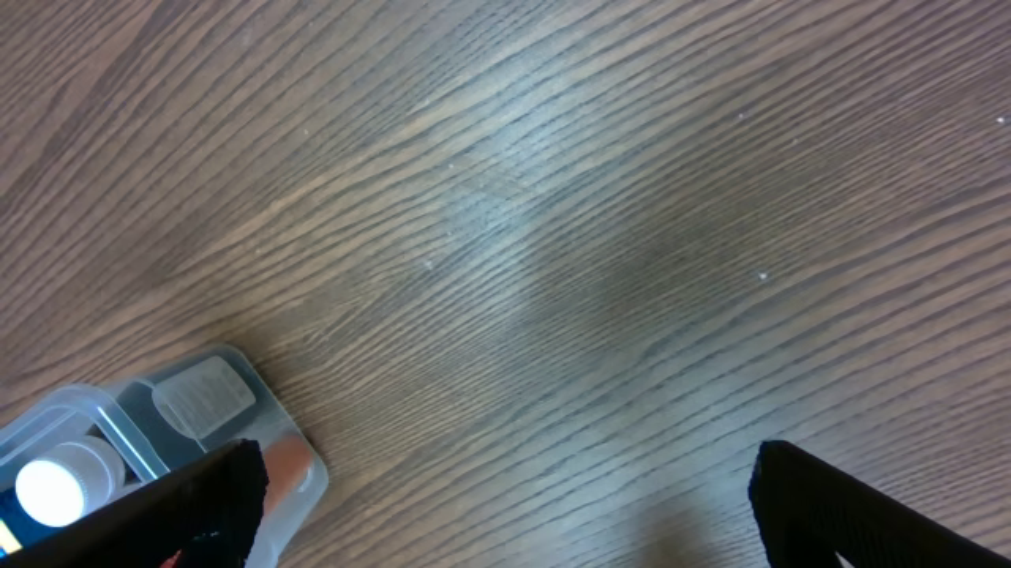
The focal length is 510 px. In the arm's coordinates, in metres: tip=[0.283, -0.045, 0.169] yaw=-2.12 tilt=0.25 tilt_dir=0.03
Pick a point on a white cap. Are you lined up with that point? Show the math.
White cap: pixel (68, 482)
Where the gripper would land: (549, 273)
Error right in the image ≈ -0.184 m
Error up in the image ≈ -0.068 m
Image right, in the arm's axes = (cos(yaw), sin(yaw)) = (cos(-2.12), sin(-2.12)) = (-0.522, -0.853)
Image up, in the arm's axes = (-sin(yaw), cos(yaw)) = (0.853, -0.522)
Move = error right × image right + error up × image up = -0.184 × (-0.522, -0.853) + (-0.068) × (0.853, -0.522) = (0.038, 0.192) m
Target = tip + move = (0.283, -0.045) + (0.038, 0.192) = (0.321, 0.147) m
Distance to move = √(0.038² + 0.192²) = 0.196 m
Lined up (within 0.02 m)? 0.196 ≥ 0.02, so no
